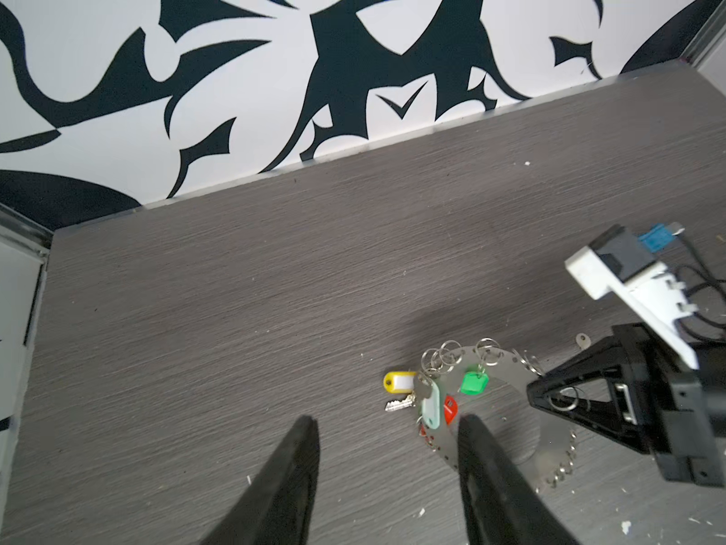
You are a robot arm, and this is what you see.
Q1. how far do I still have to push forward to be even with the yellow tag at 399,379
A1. Approx. 18.6 cm.

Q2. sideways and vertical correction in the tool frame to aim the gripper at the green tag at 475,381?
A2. Go 8.8 cm to the right and 13.7 cm down.

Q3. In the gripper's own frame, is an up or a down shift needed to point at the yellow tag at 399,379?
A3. The gripper should go down.

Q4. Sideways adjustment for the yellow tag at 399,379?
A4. Just about 1.9 cm to the right.

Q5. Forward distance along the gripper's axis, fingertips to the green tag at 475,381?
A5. It's 14.7 cm.

